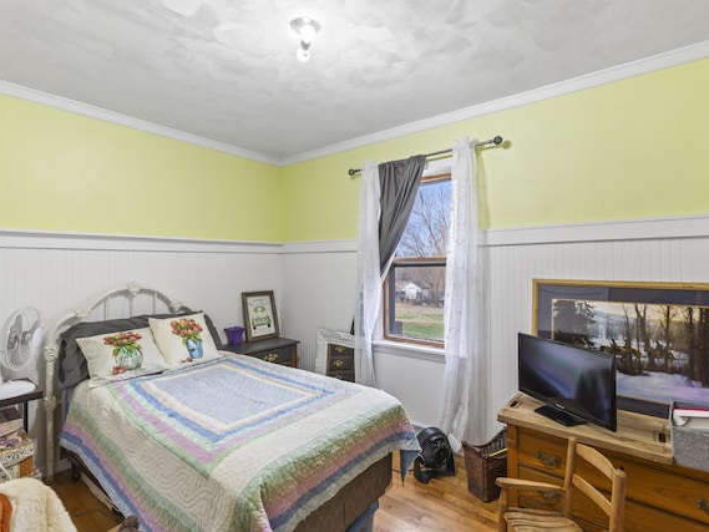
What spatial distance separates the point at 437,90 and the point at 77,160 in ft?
8.81

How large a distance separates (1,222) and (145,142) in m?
1.15

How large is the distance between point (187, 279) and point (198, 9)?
230 centimetres

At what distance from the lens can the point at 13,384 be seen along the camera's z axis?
7.32 ft

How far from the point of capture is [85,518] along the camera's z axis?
2.19 m

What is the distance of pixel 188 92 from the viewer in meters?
2.60

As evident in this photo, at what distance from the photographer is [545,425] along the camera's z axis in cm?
196

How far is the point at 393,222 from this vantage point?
3154mm

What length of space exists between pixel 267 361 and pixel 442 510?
174cm

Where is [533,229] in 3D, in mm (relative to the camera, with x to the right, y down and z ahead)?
(1238, -249, 2512)

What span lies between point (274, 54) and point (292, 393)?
1.99m

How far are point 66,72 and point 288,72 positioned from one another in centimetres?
138

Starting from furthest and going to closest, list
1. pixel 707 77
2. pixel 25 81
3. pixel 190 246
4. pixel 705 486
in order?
pixel 190 246 → pixel 25 81 → pixel 707 77 → pixel 705 486

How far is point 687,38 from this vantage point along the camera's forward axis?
1911mm

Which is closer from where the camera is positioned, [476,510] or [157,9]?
[157,9]

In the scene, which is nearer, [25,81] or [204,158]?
[25,81]

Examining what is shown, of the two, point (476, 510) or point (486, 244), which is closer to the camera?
point (476, 510)

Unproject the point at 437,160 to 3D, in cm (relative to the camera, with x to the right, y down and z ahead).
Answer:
(68, -86, 298)

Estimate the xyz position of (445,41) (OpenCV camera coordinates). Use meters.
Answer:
(0.49, -1.21, 1.97)

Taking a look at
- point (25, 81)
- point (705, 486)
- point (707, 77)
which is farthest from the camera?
point (25, 81)

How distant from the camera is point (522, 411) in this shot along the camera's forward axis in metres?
2.14

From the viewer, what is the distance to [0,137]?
2493 millimetres

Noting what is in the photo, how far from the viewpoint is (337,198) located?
12.1 feet
